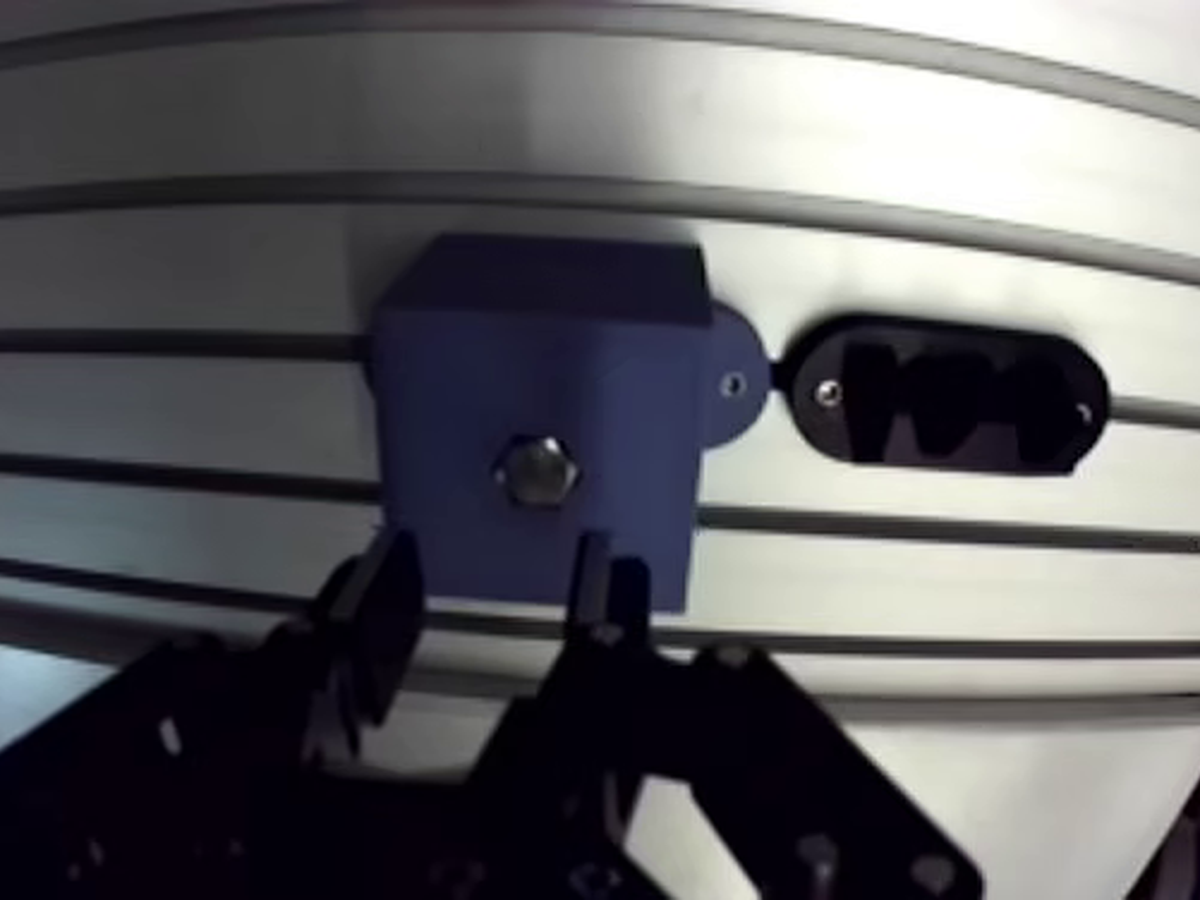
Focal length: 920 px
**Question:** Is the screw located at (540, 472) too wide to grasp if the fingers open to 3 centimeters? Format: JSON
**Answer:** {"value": false}

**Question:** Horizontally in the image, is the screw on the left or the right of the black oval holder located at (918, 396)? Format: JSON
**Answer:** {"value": "left"}

